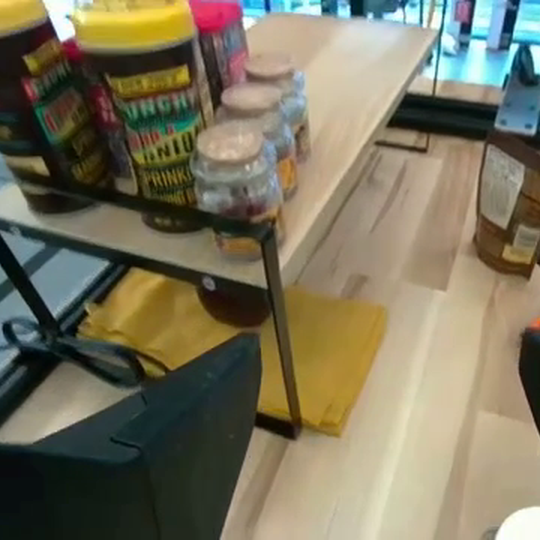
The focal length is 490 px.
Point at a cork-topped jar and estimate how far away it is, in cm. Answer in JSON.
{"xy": [251, 99], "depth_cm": 25.2}
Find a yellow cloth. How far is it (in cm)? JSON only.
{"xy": [150, 317], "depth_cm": 39.7}
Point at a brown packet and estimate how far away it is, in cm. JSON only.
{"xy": [521, 179], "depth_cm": 38.3}
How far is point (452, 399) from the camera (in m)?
0.355
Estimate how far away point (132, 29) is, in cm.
19.7
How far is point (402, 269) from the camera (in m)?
0.453
